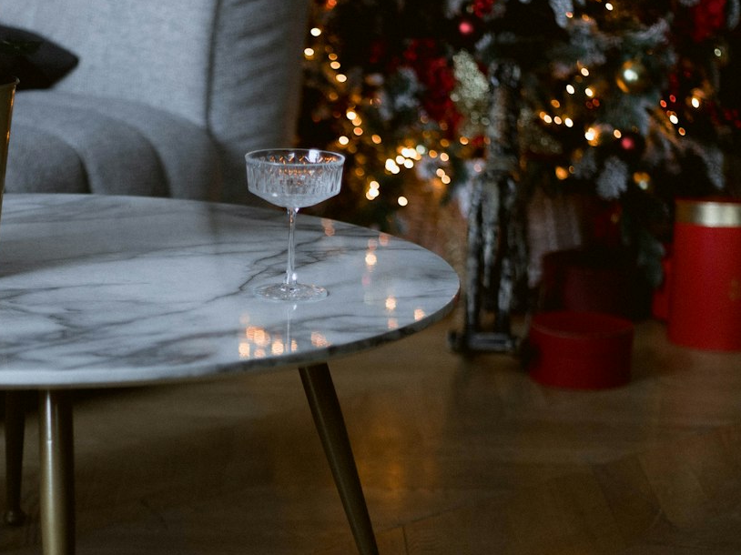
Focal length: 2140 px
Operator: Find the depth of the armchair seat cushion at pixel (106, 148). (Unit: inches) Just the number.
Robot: 141.9
